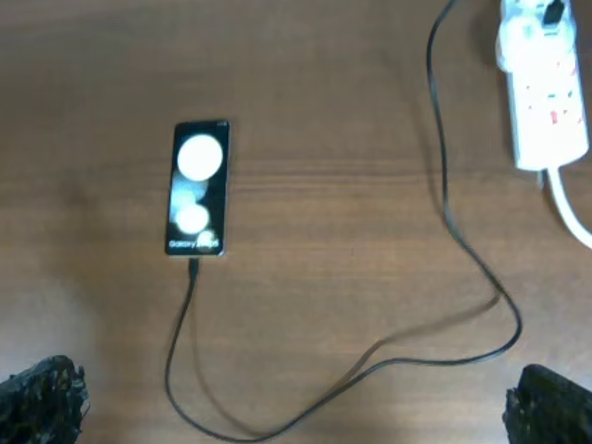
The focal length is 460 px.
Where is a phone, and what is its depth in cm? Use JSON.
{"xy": [199, 175], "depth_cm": 54.0}
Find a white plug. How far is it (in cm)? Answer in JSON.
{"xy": [534, 45], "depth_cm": 45.2}
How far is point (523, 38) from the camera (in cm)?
45.5
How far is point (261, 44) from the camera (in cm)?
57.7
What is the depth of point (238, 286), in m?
0.51
